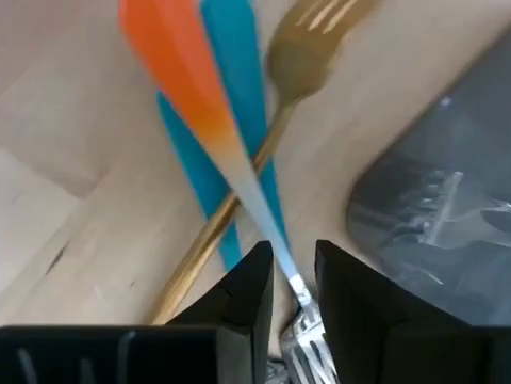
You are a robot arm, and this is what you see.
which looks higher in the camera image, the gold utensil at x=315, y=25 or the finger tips The gold utensil at x=315, y=25.
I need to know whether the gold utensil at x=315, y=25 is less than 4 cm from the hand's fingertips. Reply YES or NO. NO.
